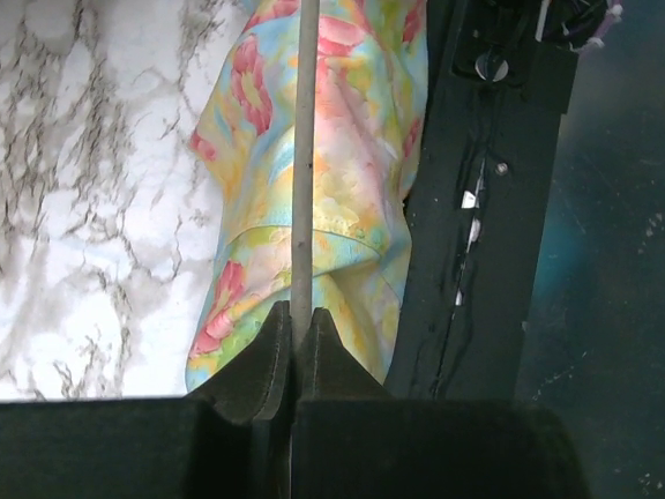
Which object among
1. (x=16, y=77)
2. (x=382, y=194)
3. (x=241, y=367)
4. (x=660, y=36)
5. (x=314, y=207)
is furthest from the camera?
(x=660, y=36)

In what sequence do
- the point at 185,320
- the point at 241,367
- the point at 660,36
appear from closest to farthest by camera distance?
1. the point at 241,367
2. the point at 185,320
3. the point at 660,36

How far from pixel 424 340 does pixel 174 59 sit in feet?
1.098

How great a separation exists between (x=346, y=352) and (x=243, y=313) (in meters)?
0.090

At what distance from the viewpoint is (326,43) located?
0.711 ft

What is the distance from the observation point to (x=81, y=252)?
373 millimetres

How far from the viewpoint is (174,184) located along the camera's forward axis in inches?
15.33

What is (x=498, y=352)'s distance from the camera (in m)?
0.375

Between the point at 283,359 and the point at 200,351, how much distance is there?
0.108m

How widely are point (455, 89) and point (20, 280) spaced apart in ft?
1.362

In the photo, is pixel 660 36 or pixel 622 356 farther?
pixel 660 36

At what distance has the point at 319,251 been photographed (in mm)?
184

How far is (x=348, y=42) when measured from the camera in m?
0.221

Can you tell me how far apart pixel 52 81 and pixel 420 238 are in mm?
357

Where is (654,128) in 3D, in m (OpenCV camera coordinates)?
(0.301, -0.113, 0.425)

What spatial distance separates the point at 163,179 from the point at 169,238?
5.3 cm

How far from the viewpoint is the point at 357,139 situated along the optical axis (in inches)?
8.17

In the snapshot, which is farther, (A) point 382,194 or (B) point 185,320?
(B) point 185,320

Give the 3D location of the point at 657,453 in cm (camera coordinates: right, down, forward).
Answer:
(26.6, 16.7, 36.6)

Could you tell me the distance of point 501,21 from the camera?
1.416ft

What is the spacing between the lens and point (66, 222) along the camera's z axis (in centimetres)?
37.7

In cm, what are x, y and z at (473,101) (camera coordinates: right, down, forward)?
(13.1, -13.8, 42.3)

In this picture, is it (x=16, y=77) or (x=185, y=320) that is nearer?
(x=185, y=320)
